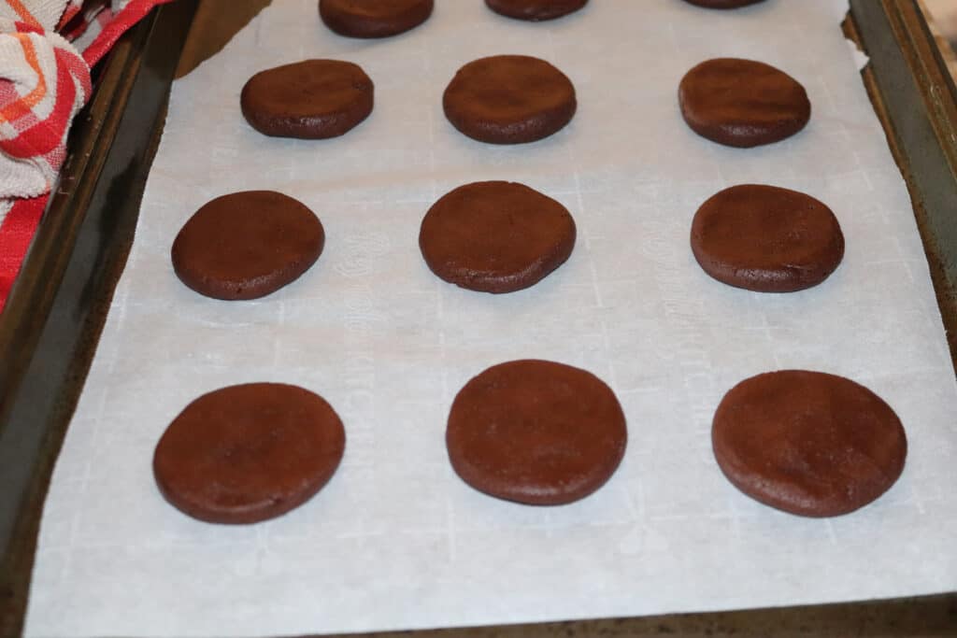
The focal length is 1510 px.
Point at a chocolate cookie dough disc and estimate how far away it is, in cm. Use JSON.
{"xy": [249, 452], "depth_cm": 49.7}
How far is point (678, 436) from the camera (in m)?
0.510
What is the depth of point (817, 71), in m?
0.650
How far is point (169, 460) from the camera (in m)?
0.494
